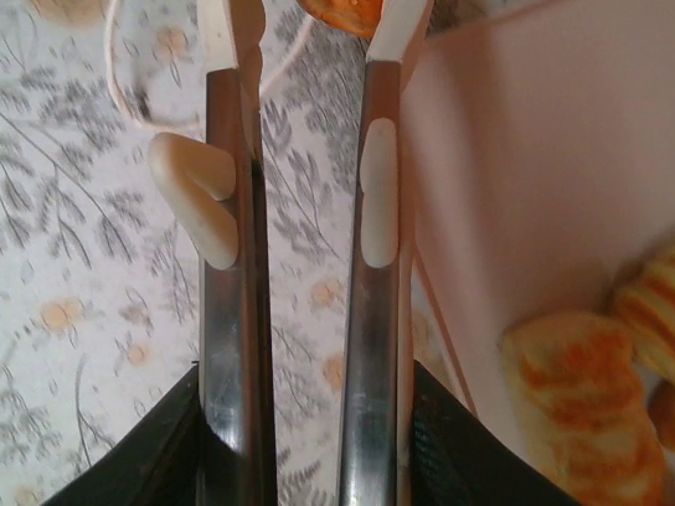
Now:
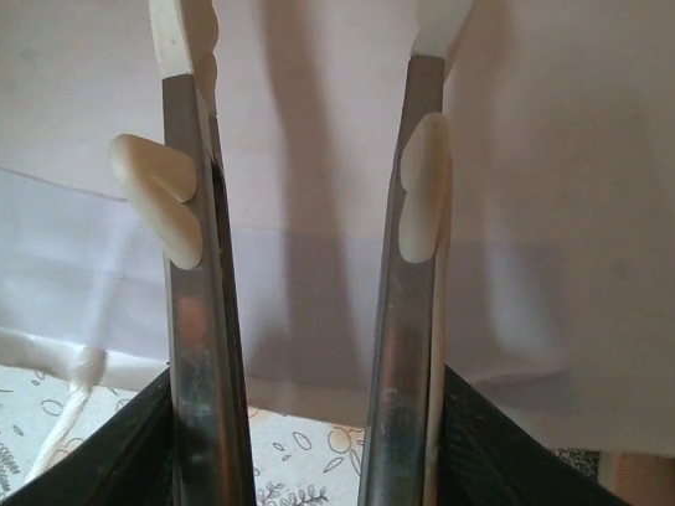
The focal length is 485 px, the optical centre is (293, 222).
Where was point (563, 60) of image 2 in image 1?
out of view
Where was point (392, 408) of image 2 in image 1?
on the gripper
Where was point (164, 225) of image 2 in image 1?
moved
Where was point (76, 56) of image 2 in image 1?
out of view
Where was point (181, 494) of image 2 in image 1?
on the gripper
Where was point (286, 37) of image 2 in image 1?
out of view
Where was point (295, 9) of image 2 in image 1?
out of view
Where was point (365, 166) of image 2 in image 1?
out of view
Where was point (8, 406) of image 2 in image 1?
out of view
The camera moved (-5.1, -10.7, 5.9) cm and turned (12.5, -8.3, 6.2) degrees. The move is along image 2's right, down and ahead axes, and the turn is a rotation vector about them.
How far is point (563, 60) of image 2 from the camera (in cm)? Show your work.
In image 1: out of view, so can't triangulate
Depth ≈ 20.6 cm
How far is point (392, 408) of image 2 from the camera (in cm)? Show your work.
In image 1: it moves with the camera, so can't triangulate
Depth ≈ 7.5 cm
